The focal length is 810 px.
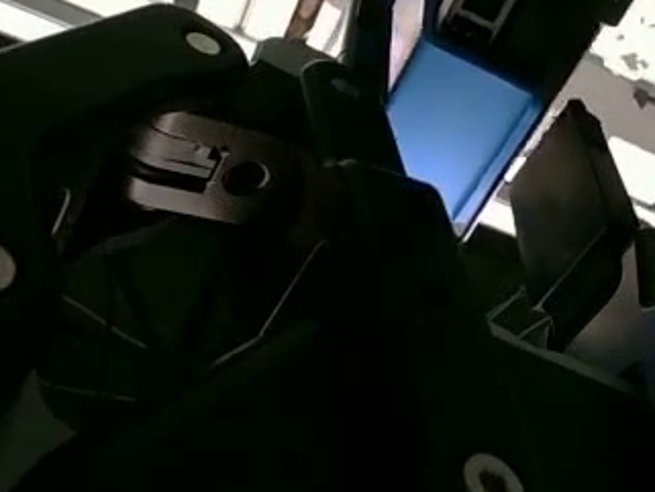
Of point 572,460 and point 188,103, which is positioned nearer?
point 572,460

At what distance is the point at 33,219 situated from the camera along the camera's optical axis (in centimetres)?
7.4

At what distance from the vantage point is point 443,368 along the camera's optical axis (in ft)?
0.244

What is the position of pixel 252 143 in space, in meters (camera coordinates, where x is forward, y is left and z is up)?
(0.106, 0.010, 0.013)

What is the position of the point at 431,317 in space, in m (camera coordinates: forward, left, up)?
(0.080, -0.010, -0.007)

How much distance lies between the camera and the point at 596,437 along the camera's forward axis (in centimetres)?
8.4

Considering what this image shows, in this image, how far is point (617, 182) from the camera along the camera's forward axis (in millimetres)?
134

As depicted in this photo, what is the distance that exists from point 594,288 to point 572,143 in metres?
0.033

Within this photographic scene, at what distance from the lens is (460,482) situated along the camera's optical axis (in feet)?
0.213

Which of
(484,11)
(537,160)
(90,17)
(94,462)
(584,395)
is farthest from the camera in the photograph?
(90,17)

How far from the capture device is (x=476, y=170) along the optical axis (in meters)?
0.128

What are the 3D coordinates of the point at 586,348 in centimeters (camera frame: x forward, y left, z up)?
(11.5, -3.7, -1.5)

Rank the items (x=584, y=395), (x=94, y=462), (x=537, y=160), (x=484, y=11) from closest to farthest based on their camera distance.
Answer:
1. (x=94, y=462)
2. (x=584, y=395)
3. (x=484, y=11)
4. (x=537, y=160)

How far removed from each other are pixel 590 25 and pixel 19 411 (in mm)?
91

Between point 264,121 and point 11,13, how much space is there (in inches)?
8.62

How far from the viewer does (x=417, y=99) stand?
0.123m

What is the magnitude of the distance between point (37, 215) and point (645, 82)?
237 mm

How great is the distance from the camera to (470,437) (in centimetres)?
6.9

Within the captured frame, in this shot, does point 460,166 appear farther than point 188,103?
Yes

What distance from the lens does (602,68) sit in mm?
269

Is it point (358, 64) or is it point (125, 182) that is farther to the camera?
point (358, 64)

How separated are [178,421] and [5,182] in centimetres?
2.7

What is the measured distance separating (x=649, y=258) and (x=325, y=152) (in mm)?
52
